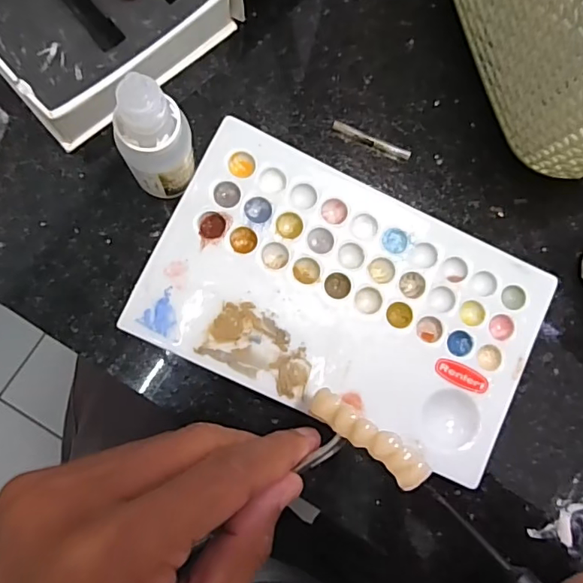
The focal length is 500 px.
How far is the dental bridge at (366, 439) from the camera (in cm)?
16.9
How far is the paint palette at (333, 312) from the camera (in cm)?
20.5
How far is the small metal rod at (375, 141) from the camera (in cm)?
21.6
